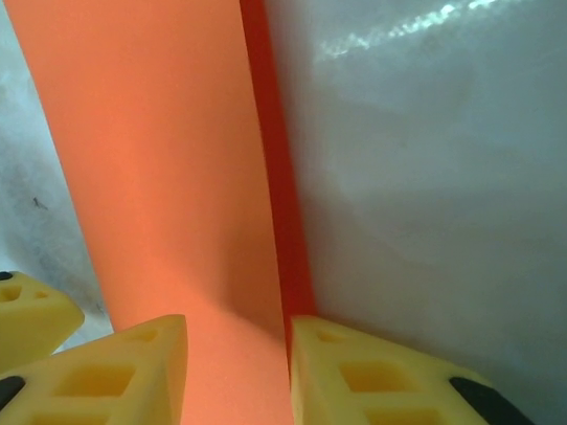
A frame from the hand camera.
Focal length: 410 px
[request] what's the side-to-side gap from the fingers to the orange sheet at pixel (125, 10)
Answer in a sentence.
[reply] The sideways correction needed to align the end effector with the orange sheet at pixel (125, 10) is 2.5 cm left.
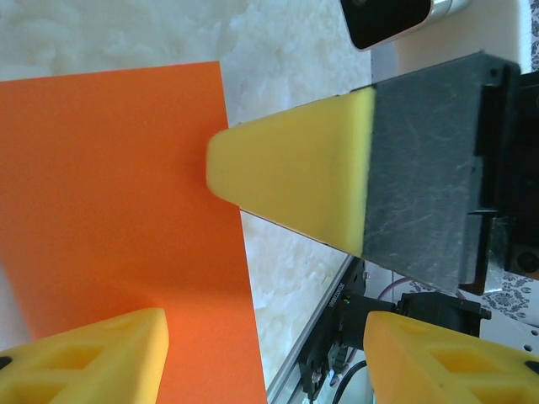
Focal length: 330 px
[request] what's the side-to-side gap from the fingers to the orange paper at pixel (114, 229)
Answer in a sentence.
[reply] The sideways correction needed to align the end effector with the orange paper at pixel (114, 229) is 4.4 cm left.
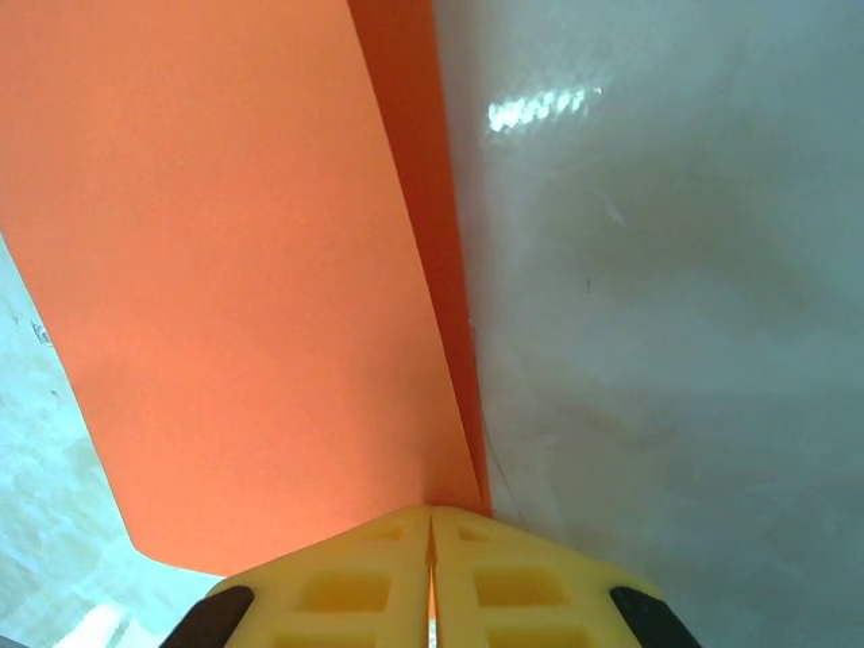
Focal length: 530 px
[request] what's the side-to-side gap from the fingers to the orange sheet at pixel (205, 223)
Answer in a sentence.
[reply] The sideways correction needed to align the end effector with the orange sheet at pixel (205, 223) is 3.4 cm left.
